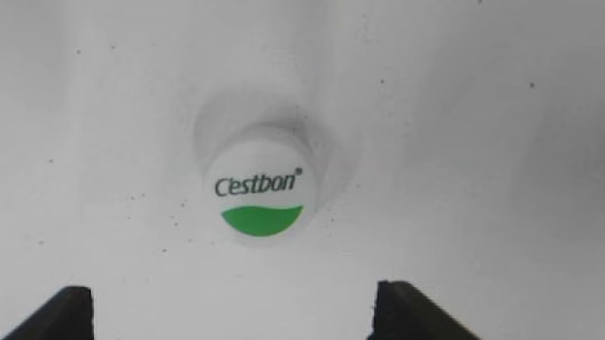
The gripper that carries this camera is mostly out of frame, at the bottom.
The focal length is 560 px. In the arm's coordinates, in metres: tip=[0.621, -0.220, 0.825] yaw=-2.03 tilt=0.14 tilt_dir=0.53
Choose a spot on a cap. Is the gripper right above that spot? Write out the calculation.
Cap: at (261, 187)
Going straight down, the gripper lands at: (246, 266)
Error right in the image ≈ 0.004 m
Error up in the image ≈ 0.025 m
Image right, in the arm's axes = (cos(yaw), sin(yaw)) = (cos(-2.03), sin(-2.03)) = (-0.443, -0.896)
Image up, in the arm's axes = (-sin(yaw), cos(yaw)) = (0.896, -0.443)
Move = error right * image right + error up * image up = 0.004 * (-0.443, -0.896) + 0.025 * (0.896, -0.443) = (0.021, -0.015) m
Target = tip + move = (0.621, -0.220) + (0.021, -0.015) = (0.642, -0.235) m
Length of the move = sqrt(0.021^2 + (-0.015)^2) = 0.026 m
Lined up (within 0.02 m)? 0.026 >= 0.02, so no
